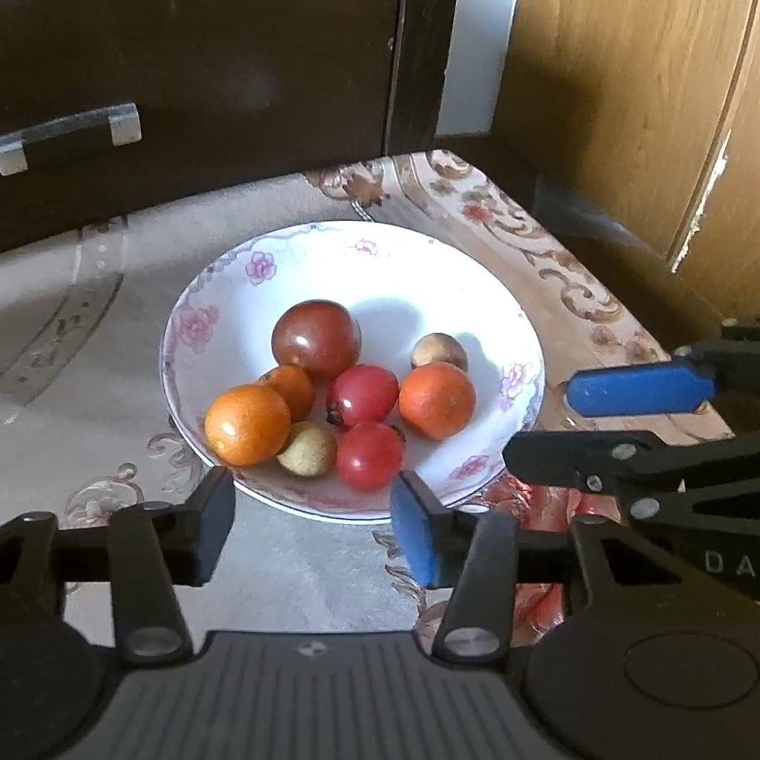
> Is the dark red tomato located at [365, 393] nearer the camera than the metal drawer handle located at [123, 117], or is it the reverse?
The dark red tomato is nearer the lens.
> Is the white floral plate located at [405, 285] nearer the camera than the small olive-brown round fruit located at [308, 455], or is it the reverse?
The small olive-brown round fruit is nearer the lens.
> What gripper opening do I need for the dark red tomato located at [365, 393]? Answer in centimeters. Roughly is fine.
Roughly 3 cm.
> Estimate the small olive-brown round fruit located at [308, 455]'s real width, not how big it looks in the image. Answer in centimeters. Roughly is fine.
2 cm wide.
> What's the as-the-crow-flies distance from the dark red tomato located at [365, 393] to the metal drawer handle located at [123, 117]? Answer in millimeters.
The distance is about 211 mm.
